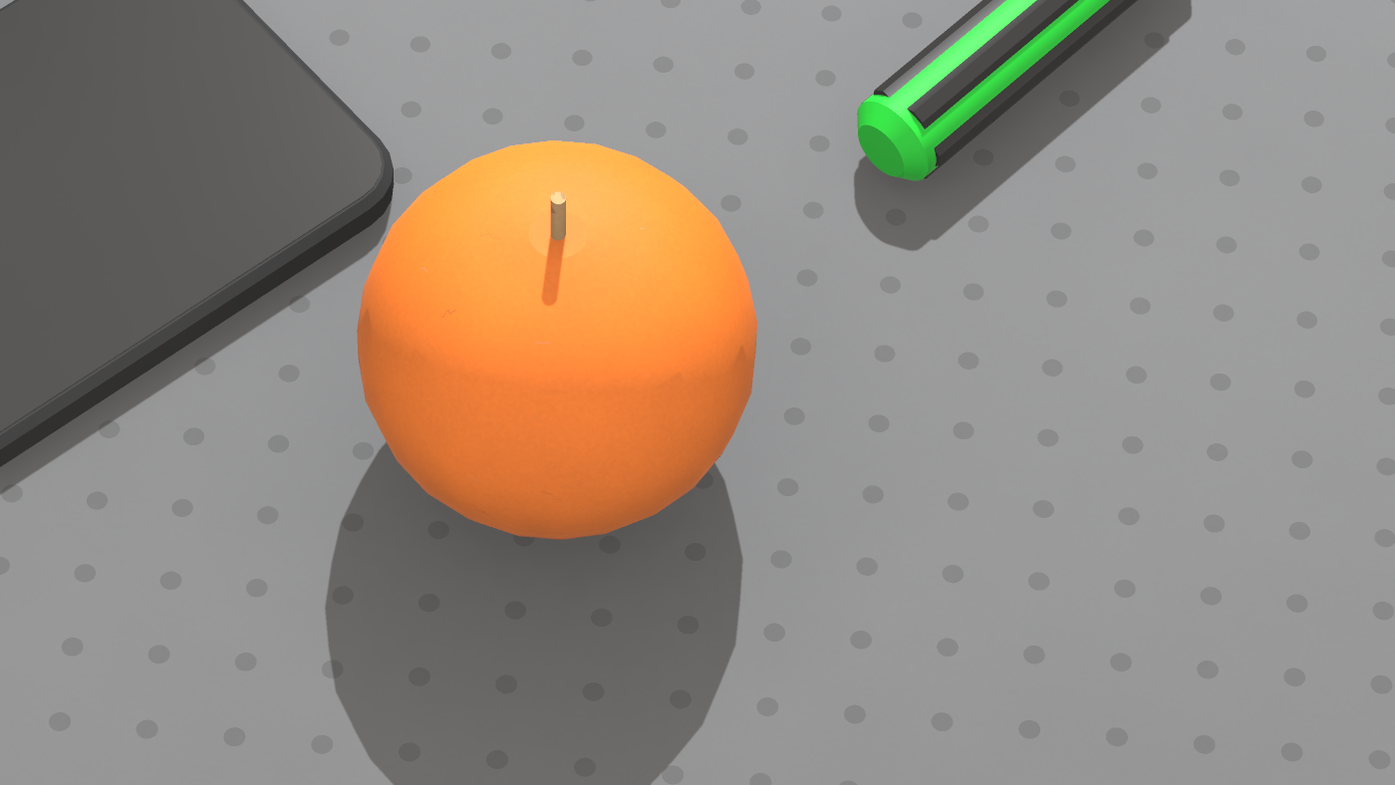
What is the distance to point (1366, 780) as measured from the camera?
0.976 meters

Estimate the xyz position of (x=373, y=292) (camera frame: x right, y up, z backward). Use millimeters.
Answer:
(-53, 16, -973)

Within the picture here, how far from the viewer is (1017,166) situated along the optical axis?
104.4cm

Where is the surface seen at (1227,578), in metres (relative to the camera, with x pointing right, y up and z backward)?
(0.089, -0.031, -0.998)

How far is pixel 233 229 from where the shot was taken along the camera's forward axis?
3.355ft

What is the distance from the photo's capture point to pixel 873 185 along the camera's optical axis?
1.041 metres

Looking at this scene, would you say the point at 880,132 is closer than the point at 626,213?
No

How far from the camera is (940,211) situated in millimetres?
1038

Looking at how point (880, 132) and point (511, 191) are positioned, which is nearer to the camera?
point (511, 191)

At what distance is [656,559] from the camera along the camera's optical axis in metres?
0.997

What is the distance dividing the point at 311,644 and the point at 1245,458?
16.3 centimetres

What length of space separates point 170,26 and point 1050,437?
173 millimetres

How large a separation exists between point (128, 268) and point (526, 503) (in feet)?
0.314

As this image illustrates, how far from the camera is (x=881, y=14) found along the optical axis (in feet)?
3.485

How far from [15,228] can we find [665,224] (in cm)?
12.6

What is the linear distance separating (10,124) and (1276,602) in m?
0.236

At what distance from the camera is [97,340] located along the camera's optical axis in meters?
1.009

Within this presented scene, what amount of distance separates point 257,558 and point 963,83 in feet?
0.492

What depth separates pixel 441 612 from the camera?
38.98 inches

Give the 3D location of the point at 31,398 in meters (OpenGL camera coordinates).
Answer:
(-0.113, -0.001, -1.002)

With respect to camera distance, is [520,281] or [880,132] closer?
[520,281]
